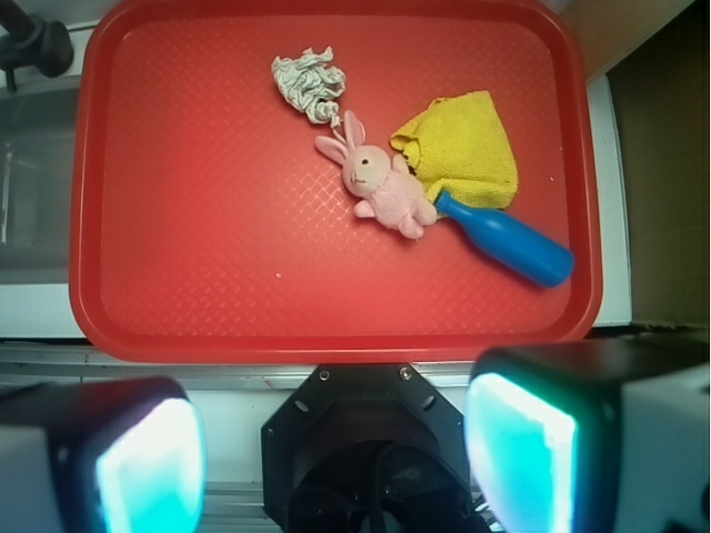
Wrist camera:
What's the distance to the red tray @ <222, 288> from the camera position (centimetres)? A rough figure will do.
29

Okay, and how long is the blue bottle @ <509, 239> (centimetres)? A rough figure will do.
12

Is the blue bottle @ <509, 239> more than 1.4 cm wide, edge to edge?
Yes

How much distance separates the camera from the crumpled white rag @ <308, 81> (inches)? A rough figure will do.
10

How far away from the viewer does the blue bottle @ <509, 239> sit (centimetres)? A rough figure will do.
26

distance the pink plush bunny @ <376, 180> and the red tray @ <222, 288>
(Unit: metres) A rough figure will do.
0.14

